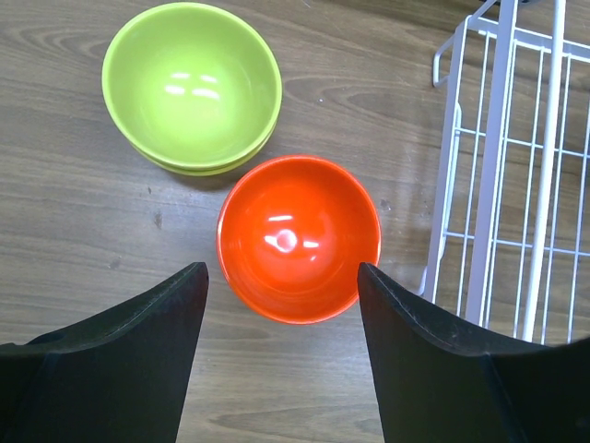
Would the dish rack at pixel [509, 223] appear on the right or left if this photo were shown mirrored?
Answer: left
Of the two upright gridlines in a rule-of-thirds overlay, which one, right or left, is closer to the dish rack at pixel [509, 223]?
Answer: right
